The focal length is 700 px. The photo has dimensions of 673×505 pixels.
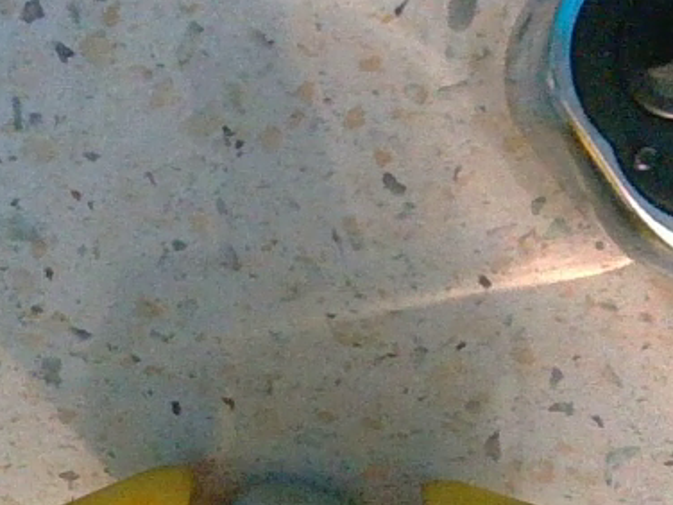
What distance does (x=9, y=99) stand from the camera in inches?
3.28

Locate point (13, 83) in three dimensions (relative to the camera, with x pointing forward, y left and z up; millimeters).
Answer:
(83, 39, 21)

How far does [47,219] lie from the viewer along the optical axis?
86 mm

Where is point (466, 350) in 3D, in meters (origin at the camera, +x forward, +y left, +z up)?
(0.092, -0.017, -0.013)

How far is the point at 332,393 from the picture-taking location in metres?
0.092

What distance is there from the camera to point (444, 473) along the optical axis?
0.314 feet

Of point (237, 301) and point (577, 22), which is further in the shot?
point (237, 301)

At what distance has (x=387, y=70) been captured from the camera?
85 millimetres

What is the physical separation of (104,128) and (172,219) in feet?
0.046

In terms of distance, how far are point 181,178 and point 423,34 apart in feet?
0.112

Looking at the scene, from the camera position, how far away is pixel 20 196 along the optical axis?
86 mm

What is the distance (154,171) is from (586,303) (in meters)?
0.058

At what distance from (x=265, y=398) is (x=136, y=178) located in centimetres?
3.3

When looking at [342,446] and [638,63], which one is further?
[342,446]

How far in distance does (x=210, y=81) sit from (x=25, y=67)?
0.88 inches

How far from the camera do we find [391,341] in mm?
91

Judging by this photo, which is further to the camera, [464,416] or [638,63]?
[464,416]

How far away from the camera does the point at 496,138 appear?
8.7 centimetres

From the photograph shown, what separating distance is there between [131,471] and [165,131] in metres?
0.046

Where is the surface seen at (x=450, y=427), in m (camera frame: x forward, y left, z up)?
(0.094, -0.015, -0.023)

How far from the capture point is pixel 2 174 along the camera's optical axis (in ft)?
0.279
